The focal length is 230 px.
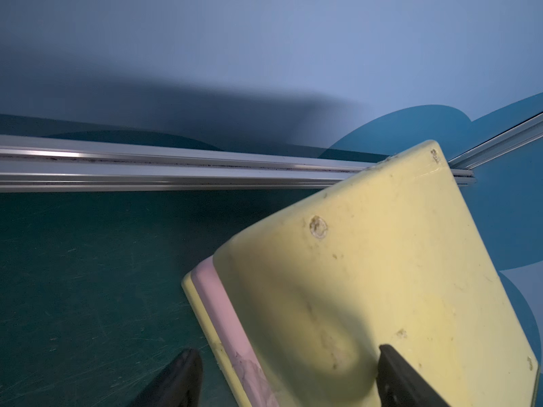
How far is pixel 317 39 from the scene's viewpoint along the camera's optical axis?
199mm

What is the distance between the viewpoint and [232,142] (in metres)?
0.311

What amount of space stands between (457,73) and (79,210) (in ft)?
1.510

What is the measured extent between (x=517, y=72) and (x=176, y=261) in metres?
0.499

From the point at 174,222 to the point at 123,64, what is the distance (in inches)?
6.24

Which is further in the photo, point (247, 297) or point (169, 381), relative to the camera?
point (247, 297)

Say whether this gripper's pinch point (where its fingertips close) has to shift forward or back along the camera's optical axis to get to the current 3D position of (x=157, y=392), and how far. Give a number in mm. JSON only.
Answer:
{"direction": "back", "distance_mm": 25}

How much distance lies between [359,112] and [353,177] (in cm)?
21.8

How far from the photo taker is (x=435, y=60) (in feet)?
0.794

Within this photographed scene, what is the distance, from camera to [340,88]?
0.257 metres

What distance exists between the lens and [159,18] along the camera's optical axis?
169 millimetres

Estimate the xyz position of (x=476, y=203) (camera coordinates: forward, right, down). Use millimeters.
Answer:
(543, 530, 0)

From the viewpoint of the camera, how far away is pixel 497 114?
37.5 centimetres

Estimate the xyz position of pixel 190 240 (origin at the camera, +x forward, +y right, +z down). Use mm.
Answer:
(292, -99, 44)

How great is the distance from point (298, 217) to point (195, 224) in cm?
22.9

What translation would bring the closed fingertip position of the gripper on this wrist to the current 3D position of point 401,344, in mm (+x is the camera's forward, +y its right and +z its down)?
(11, 55, 12)

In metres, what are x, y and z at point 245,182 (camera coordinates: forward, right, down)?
(0.282, -0.030, -0.024)

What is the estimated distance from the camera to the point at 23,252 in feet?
0.756

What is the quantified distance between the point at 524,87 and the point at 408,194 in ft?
1.253

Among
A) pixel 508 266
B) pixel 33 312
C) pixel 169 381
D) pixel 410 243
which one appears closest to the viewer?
pixel 169 381

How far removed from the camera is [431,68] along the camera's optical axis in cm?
25.2

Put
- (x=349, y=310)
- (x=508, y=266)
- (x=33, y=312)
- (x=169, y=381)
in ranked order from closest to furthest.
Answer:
(x=169, y=381)
(x=349, y=310)
(x=33, y=312)
(x=508, y=266)

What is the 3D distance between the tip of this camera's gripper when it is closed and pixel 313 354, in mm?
11

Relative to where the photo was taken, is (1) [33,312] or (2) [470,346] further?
(1) [33,312]

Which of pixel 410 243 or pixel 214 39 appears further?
pixel 214 39

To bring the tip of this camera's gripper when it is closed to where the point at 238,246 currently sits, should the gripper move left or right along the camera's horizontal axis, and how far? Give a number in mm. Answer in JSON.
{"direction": "left", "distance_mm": 22}

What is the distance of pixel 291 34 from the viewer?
0.632 ft
